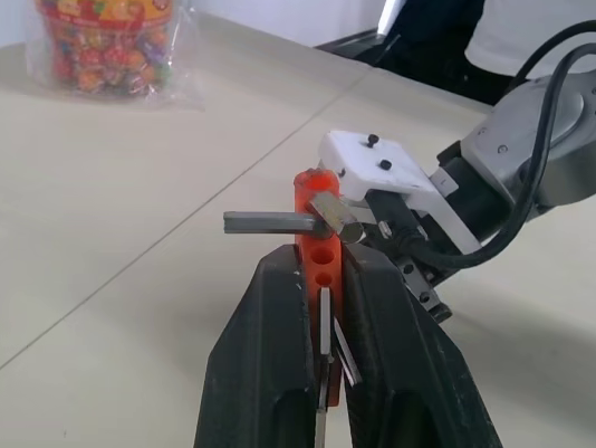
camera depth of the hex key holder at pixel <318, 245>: 8.6 centimetres
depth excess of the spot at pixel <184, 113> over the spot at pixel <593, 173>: 25.9 centimetres
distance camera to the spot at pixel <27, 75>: 46.6 centimetres
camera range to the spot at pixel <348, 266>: 8.3 centimetres
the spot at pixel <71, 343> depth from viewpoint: 24.2 centimetres
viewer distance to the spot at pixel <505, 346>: 30.4 centimetres
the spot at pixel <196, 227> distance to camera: 33.7 centimetres
